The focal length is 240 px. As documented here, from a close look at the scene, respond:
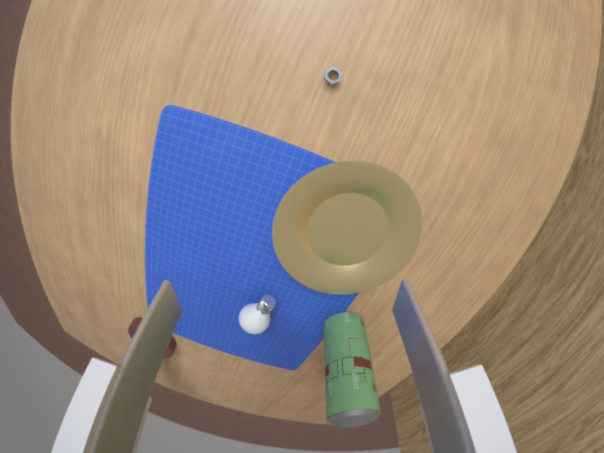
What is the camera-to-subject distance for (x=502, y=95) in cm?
15.9

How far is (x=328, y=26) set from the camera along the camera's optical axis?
0.148 m

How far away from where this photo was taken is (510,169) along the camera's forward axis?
0.193 metres

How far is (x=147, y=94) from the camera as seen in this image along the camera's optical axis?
6.78 inches

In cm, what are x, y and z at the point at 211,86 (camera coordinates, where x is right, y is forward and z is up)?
(-7.6, 17.3, 11.8)

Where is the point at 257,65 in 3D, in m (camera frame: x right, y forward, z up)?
(-0.036, 0.165, 0.130)

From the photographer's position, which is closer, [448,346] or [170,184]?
[170,184]

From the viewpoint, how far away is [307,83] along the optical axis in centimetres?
17.2

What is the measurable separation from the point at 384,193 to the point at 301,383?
37.7 centimetres

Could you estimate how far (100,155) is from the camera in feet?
0.648

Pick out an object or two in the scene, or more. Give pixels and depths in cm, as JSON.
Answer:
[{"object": "plate", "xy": [346, 227], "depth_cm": 22.7}, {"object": "can", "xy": [348, 372], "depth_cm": 20.7}, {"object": "nut", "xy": [334, 70], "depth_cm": 16.1}, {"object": "bulb", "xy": [257, 315], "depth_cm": 25.3}]

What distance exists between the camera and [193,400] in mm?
1930

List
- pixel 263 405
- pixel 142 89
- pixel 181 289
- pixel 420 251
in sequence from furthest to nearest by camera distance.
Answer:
pixel 263 405 → pixel 181 289 → pixel 420 251 → pixel 142 89

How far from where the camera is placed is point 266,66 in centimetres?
16.6

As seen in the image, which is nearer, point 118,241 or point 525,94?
point 525,94

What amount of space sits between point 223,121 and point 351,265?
0.610 feet

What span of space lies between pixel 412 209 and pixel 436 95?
0.106 m

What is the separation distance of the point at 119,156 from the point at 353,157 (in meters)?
0.237
